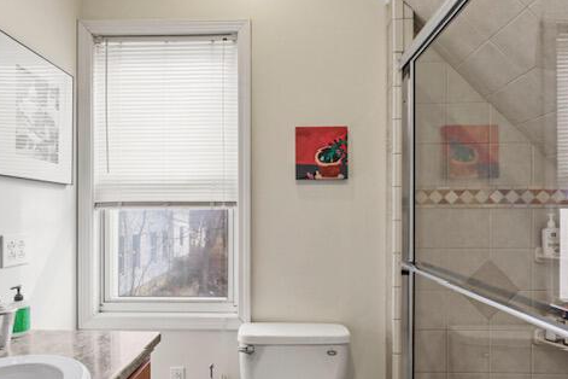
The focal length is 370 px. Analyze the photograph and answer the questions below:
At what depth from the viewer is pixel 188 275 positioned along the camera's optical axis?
179 centimetres

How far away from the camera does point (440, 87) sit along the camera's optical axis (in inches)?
50.8

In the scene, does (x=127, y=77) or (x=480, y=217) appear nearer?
(x=480, y=217)

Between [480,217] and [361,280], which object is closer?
[480,217]

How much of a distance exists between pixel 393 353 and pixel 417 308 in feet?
0.83

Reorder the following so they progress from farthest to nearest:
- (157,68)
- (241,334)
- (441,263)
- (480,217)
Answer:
(157,68)
(241,334)
(441,263)
(480,217)

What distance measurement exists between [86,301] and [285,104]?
51.2 inches

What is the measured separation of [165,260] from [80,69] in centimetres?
98

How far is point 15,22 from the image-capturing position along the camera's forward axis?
4.31 ft

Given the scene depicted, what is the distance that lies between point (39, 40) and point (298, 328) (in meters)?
1.56

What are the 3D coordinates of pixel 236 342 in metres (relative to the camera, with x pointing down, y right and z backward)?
(0.71, -0.22, -1.65)

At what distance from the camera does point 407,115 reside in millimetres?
1567

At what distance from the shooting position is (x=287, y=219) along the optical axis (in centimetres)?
171

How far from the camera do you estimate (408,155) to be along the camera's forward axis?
1.56m

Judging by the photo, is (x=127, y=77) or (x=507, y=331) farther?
(x=127, y=77)

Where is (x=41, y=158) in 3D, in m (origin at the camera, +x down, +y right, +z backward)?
(-0.12, -0.93, -1.41)

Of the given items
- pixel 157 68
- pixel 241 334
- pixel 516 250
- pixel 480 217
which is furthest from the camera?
pixel 157 68

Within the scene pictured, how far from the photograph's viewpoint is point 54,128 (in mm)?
1501

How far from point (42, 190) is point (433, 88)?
1.53 metres

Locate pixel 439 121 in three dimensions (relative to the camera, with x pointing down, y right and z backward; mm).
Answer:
(-232, 537, -1303)

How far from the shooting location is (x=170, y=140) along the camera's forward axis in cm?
176

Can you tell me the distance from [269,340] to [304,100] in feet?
3.53

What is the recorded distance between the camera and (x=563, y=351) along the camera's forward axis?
702 millimetres
